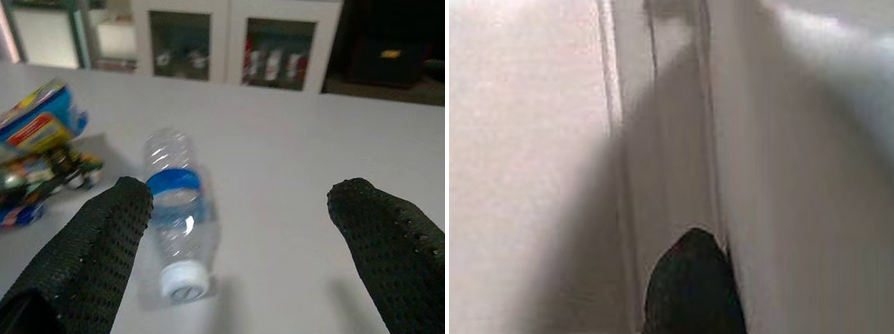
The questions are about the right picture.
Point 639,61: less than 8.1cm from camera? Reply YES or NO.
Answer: NO.
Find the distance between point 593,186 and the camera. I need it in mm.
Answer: 114mm.
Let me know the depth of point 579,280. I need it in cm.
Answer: 11.1cm.
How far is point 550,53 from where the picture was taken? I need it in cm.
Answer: 11.7cm.
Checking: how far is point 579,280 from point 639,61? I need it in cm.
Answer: 3.8cm.
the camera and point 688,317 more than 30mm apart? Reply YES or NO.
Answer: YES.
